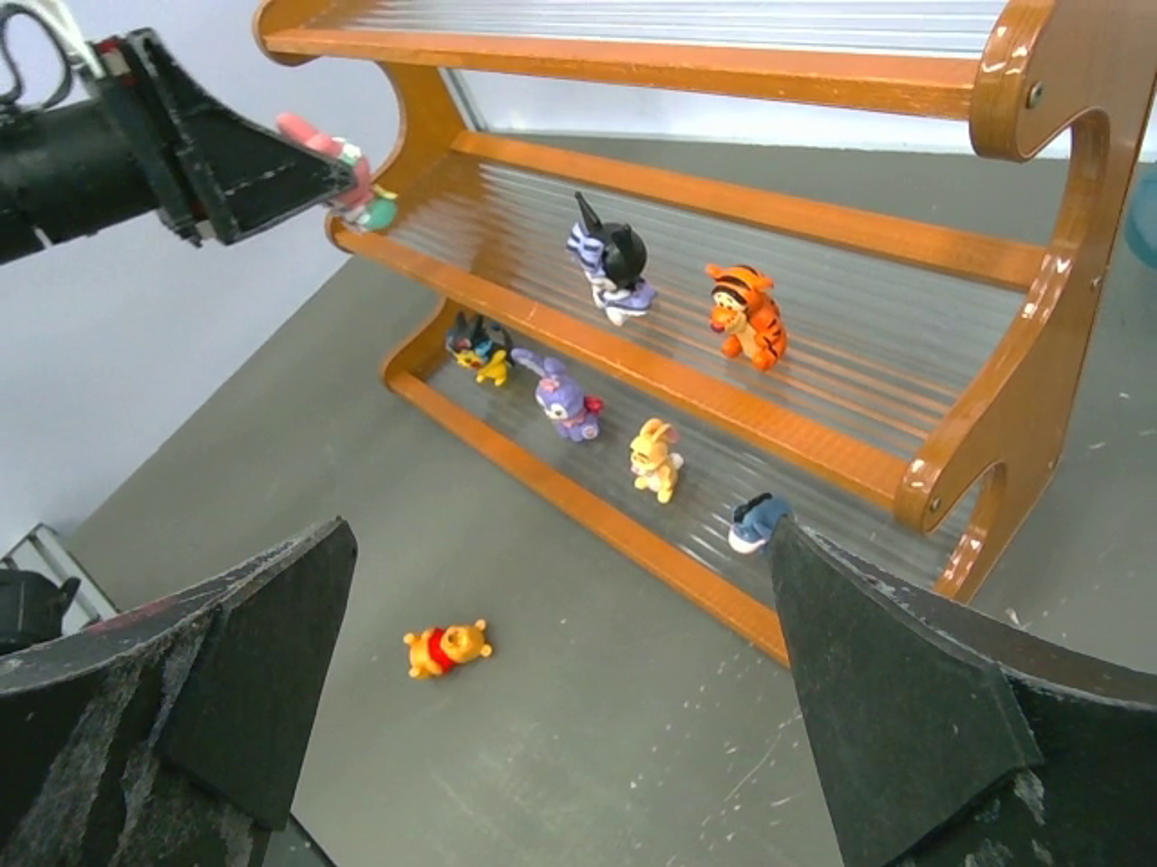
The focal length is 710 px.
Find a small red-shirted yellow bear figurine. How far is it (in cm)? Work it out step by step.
Location: (440, 649)
Endpoints: (409, 658), (484, 639)
Size in pixels = √((484 - 409)² + (658 - 639)²) = 77 px
Actual size ≈ 5.0 cm
Distance = focal length · actual size / size in pixels = 710 · 5.0 / 77 = 46.1 cm
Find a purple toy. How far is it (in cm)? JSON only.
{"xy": [572, 410], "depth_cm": 50.0}
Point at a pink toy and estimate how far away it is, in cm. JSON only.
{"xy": [367, 208], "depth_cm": 43.4}
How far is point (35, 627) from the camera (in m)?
0.461
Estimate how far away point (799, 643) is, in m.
0.132
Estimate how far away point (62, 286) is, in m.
0.697
